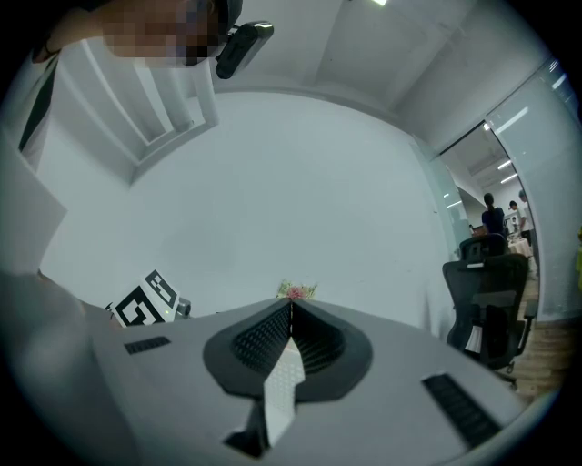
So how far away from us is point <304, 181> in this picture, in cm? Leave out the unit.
65.1
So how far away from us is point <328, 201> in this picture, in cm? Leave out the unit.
65.3
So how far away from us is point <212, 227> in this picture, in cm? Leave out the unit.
51.4
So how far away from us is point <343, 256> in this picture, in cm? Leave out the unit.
60.0
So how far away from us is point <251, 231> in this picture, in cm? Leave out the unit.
54.4
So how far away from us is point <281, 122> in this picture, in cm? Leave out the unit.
73.7
